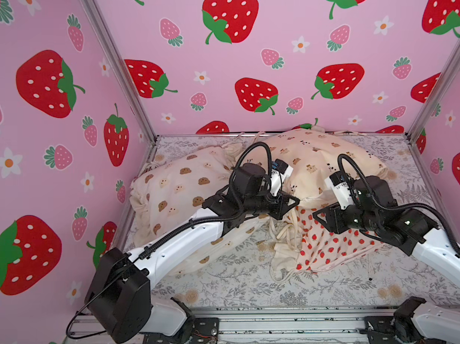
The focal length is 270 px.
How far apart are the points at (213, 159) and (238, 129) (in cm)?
29.2
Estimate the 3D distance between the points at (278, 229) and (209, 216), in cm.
42.3
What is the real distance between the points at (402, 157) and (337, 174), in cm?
64.3
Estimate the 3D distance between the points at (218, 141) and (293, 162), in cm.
48.0
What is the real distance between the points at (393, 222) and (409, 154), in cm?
75.6
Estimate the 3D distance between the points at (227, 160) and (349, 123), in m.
0.578
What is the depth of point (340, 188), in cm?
69.1
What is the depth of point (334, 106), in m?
1.175
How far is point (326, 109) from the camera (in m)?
1.192
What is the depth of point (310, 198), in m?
0.783
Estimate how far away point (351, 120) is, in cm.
124.7
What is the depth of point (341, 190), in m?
0.689
